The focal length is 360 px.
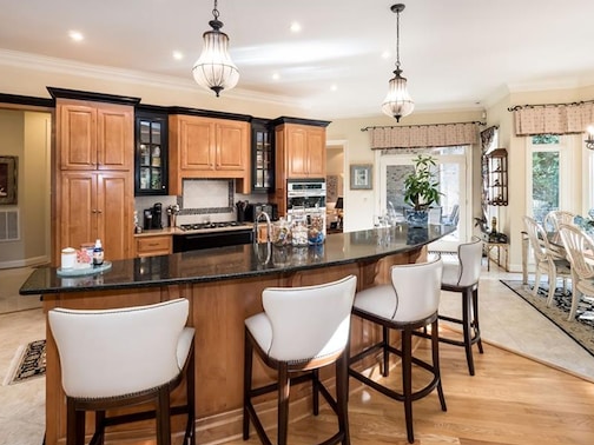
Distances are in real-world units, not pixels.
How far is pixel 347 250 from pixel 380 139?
546cm

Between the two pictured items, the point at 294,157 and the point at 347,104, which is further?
the point at 347,104

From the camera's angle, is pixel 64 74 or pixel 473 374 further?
pixel 64 74

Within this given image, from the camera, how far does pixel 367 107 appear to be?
7.05 m

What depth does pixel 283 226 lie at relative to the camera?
2.49 metres

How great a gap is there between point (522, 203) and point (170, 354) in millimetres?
5720

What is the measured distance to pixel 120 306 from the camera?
183 centimetres

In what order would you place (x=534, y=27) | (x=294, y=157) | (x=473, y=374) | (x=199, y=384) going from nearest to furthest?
1. (x=199, y=384)
2. (x=473, y=374)
3. (x=534, y=27)
4. (x=294, y=157)

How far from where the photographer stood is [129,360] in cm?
144

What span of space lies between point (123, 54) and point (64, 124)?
108 centimetres

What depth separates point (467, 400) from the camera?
235 cm

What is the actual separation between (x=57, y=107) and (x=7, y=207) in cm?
384

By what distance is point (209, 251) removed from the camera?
2408mm

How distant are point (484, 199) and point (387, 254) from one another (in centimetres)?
532

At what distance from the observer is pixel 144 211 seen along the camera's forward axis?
501 cm

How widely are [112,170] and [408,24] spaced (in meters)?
3.64

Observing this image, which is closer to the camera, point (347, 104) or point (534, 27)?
point (534, 27)

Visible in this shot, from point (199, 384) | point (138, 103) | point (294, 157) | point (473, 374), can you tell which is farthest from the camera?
point (294, 157)

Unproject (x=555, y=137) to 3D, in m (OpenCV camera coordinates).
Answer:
(4.04, -1.33, 5.28)

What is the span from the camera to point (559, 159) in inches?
208

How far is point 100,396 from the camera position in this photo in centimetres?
147

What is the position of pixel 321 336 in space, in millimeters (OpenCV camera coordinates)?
(119, 537, 1704)

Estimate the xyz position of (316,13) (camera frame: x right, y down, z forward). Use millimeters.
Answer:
(188, -1952, 3277)
